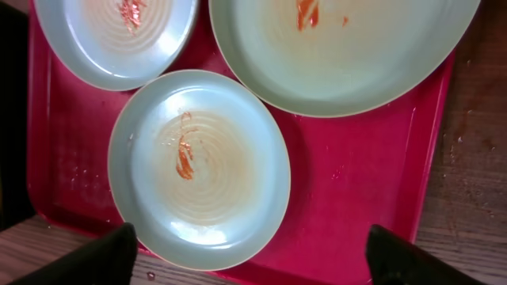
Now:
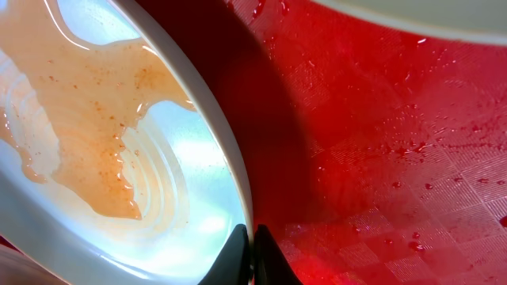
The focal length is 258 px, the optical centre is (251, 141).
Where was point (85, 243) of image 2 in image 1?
[146, 214]
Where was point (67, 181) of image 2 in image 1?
[153, 173]
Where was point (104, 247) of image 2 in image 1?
[157, 217]
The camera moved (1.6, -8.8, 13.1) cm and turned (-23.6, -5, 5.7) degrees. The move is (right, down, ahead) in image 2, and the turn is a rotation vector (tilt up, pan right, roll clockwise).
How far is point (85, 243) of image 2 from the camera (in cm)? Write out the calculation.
In image 1: (146, 214)
Lens distortion: small
With the camera's turn undone = (146, 214) rotated by (23.6, 5, -5.7) degrees = (177, 114)
Parallax in y = 114 - 243 = -129 px
Pixels from centre = 114 - 141 = -27 px
Depth = (focal length · move down - pixels from centre · move ahead) / parallax = (258 · (-8.8) - (-27) · 13.1) / (-129) = (-2270.4 - (-353.7)) / (-129) = -1916.7 / (-129) = 14.9 cm
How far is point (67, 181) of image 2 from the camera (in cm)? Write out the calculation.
In image 1: (153, 173)
Lens distortion: small
With the camera's turn undone = (153, 173) rotated by (23.6, 5, -5.7) degrees = (174, 74)
Parallax in x = 174 - 67 = 107 px
Pixels from centre = 174 - 251 = -77 px
Depth = (focal length · move right - pixels from centre · move ahead) / parallax = (258 · 1.6 - (-77) · 13.1) / 107 = (412.8 - (-1008.7)) / 107 = 1421.5 / 107 = 13.3 cm
